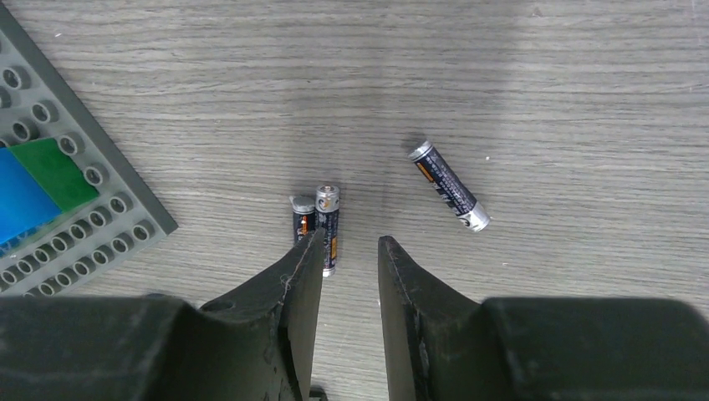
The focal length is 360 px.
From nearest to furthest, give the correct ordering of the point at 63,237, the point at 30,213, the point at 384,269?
the point at 384,269 < the point at 30,213 < the point at 63,237

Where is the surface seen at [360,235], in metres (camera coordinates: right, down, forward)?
(0.002, 0.015, 0.163)

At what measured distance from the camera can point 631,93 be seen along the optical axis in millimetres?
124

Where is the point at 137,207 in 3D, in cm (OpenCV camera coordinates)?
(-10.2, 0.3, 16.7)

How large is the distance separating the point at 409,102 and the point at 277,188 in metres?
0.068

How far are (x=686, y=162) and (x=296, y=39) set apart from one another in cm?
15.0

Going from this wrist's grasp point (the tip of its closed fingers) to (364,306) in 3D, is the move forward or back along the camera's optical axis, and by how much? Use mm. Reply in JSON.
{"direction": "forward", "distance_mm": 29}

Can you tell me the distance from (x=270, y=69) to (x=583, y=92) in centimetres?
11.5

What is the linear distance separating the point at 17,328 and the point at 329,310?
158 millimetres

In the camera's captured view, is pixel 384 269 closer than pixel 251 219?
Yes

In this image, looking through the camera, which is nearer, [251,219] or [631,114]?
[631,114]

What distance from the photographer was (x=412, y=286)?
0.090m

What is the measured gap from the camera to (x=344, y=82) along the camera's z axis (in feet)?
0.454

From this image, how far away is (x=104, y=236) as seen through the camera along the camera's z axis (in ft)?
0.583

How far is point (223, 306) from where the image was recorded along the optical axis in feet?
0.245

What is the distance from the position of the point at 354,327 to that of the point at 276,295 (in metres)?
0.113

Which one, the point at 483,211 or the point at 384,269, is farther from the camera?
the point at 483,211

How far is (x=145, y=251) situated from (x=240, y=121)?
0.094 m

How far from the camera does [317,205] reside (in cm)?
15.3

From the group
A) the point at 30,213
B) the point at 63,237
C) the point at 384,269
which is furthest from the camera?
the point at 63,237

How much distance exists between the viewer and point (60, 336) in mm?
32

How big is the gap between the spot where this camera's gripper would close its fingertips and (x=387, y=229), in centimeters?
2.0

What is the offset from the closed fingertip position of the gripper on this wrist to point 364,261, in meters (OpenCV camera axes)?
(0.007, 0.011, 0.019)

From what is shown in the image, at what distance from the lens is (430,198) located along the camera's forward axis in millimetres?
151

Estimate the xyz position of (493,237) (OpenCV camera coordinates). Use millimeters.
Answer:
(58, 15, 153)

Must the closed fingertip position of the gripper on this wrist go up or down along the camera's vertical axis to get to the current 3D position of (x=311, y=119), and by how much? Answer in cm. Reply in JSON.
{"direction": "up", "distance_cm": 5.0}

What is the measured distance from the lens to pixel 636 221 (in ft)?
0.460
